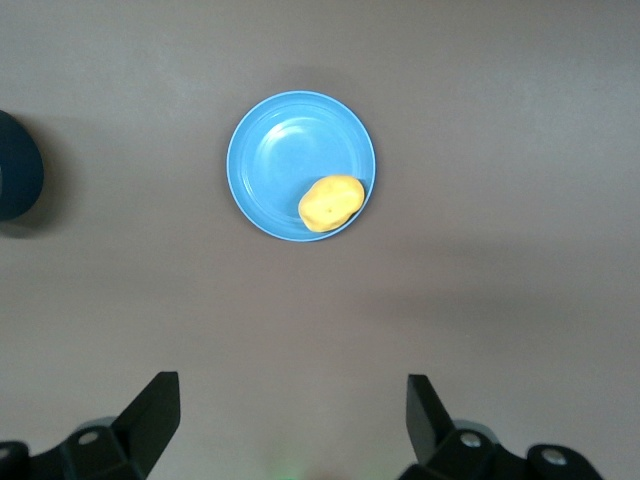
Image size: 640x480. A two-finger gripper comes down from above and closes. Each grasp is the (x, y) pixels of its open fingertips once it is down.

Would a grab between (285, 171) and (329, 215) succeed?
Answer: No

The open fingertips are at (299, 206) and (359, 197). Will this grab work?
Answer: No

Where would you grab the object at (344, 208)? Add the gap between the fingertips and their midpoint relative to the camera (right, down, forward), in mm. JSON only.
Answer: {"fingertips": [[308, 178], [352, 223]], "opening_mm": 86, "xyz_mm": [11, -55, 531]}

